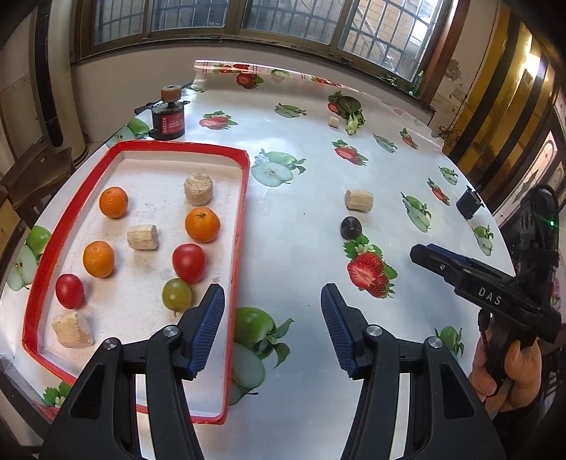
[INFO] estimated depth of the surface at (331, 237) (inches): 10.0
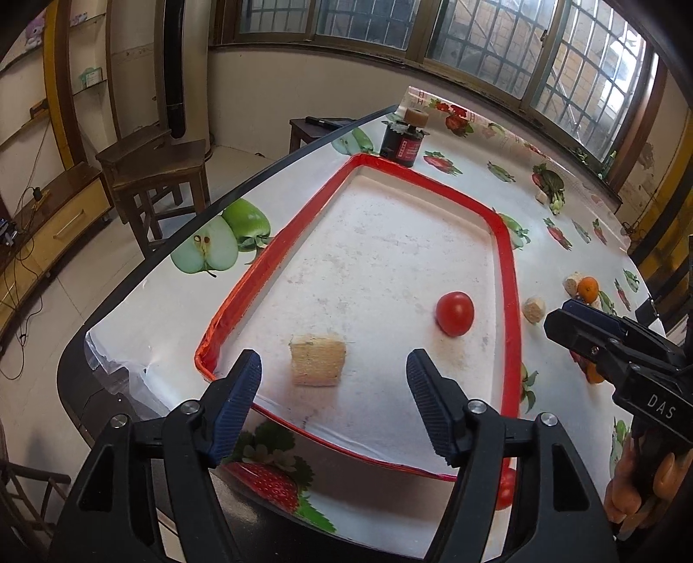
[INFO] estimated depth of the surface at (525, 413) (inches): 6.4
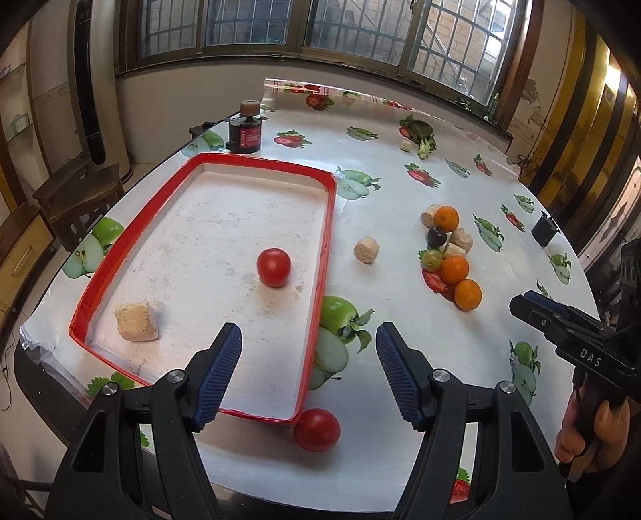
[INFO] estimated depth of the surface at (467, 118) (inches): 40.3
